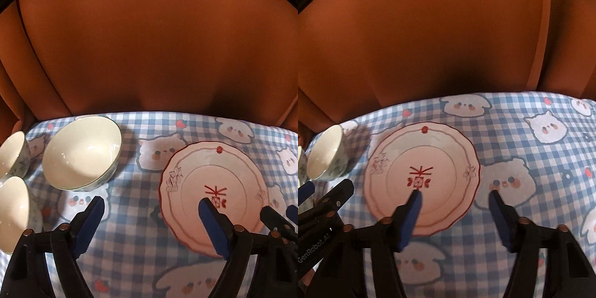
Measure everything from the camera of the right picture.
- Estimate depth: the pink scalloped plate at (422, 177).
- The camera is 21.0 cm from the pink scalloped plate at (422, 177).
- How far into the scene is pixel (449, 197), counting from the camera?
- Maybe 18.3 cm.
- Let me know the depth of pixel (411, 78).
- About 27.3 cm.
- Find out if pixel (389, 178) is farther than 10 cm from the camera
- Yes
